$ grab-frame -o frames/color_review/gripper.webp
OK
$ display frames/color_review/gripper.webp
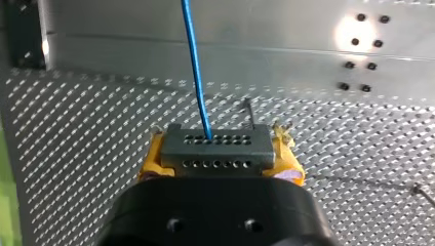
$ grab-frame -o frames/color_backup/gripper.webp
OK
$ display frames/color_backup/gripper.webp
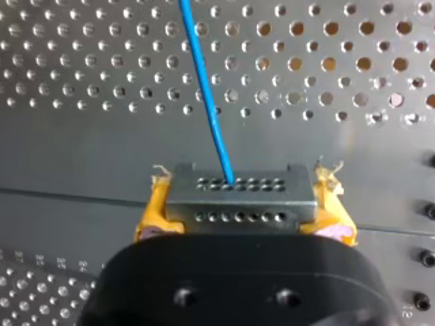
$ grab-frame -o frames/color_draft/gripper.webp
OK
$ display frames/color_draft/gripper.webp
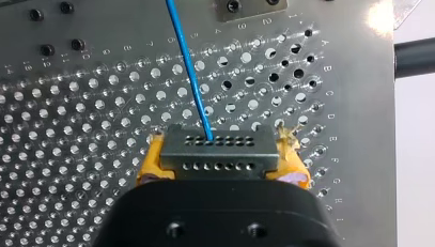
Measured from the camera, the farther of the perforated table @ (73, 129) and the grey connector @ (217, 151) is the perforated table.
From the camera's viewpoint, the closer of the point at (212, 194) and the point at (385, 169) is the point at (212, 194).
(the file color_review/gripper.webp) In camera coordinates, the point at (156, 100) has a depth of 0.476 m.
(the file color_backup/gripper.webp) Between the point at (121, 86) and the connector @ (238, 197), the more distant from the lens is the point at (121, 86).
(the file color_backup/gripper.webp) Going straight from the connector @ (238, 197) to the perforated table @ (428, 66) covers 0.171 m.
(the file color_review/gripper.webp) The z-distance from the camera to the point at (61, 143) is 0.512 m.
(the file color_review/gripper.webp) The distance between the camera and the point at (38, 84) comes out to 0.474 m.
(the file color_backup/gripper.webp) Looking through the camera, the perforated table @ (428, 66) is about 0.229 m away.
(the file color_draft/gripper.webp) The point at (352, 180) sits 0.305 m from the camera.
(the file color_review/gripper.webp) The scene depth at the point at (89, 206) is 0.557 m.
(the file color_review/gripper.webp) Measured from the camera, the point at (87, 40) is 0.444 m away.
